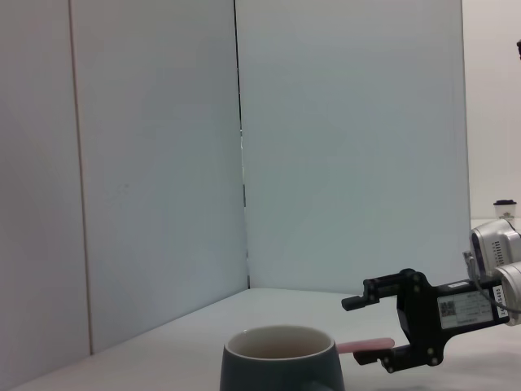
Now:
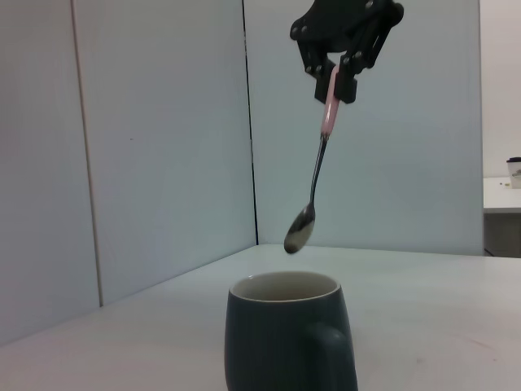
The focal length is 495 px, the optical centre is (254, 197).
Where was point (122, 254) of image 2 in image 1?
[114, 300]
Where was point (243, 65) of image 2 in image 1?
[237, 113]
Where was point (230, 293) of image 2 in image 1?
[225, 349]
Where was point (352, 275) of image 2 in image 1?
[344, 323]
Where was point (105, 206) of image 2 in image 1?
[99, 252]
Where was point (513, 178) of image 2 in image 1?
[500, 219]
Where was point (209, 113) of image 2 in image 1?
[204, 159]
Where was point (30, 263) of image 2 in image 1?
[23, 311]
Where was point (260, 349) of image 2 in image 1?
out of view
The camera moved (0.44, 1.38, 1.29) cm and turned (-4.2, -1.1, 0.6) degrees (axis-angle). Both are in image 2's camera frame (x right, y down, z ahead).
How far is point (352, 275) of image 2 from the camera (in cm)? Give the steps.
Same point in image 1: (344, 323)
Lens distortion: small
With the camera's turn undone = (344, 323) rotated by (4.2, 1.1, -0.6) degrees = (353, 284)
Shift in y = 284 - 275 = 9 px, too small to triangulate
Estimated depth ≈ 69.1 cm
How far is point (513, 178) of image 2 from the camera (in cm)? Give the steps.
Same point in image 1: (500, 219)
Lens distortion: small
With the camera's turn undone = (500, 219) rotated by (4.2, 1.1, -0.6) degrees = (512, 180)
Shift in y = 180 - 178 = 2 px, too small to triangulate
Estimated depth ≈ 205.3 cm
